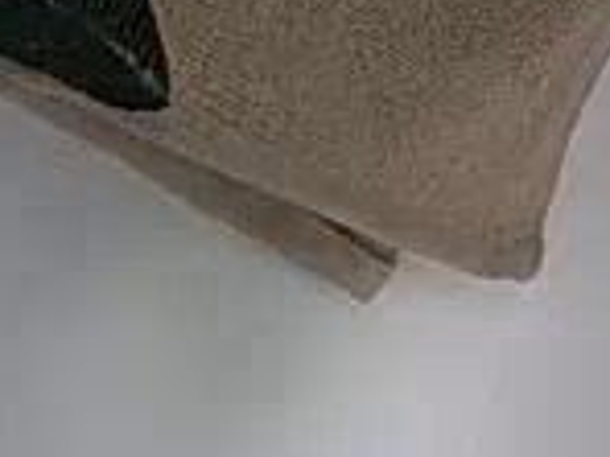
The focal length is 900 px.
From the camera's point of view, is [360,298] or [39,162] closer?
[39,162]

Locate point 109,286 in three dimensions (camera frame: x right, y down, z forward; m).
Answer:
(-0.048, 0.015, 0.245)

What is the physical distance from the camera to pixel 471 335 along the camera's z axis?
0.283m

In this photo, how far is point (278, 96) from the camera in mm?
230

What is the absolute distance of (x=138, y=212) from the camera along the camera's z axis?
24.2 centimetres

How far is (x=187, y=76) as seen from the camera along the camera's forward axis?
22.3 centimetres

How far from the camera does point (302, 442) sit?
276 mm

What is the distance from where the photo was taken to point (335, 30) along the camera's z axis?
232 mm

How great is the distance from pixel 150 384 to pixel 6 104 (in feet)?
0.264

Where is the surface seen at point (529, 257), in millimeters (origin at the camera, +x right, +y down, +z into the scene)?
(69, 9, 271)

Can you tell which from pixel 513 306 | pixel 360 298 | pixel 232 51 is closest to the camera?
pixel 232 51

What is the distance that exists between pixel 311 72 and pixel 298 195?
0.101 feet

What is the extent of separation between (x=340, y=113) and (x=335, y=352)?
0.075 m

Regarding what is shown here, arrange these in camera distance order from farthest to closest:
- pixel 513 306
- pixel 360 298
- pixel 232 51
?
1. pixel 513 306
2. pixel 360 298
3. pixel 232 51

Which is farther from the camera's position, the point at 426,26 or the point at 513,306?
the point at 513,306

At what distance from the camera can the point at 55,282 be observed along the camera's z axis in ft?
0.790

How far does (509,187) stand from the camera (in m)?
0.262

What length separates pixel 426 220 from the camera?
0.830 ft

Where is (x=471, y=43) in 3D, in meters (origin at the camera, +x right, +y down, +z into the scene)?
(0.045, -0.050, 0.241)

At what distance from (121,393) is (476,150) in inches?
4.61

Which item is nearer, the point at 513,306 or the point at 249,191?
the point at 249,191

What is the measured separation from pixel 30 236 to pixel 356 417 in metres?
0.107

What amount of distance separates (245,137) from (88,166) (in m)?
0.038
